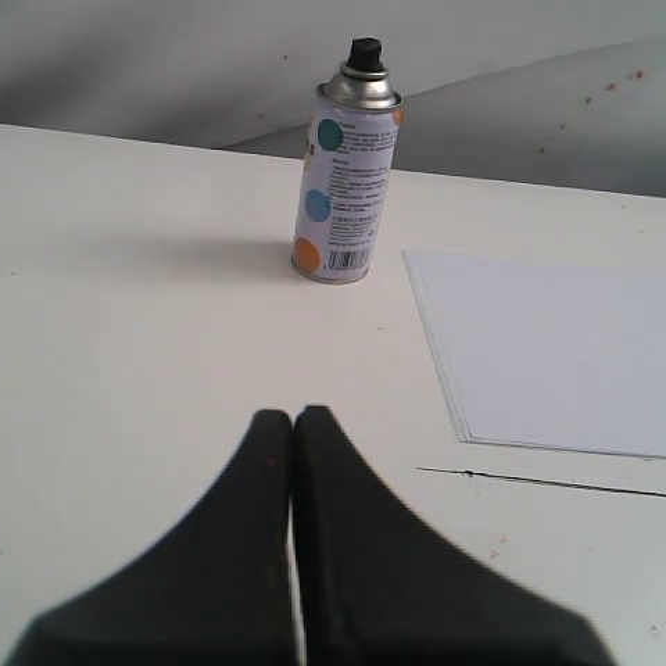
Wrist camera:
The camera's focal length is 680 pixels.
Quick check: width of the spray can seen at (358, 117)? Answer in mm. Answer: Something like 59 mm.
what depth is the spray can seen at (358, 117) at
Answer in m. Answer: It's about 0.439 m away.
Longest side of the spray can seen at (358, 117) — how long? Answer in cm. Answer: I'd say 16.9 cm.
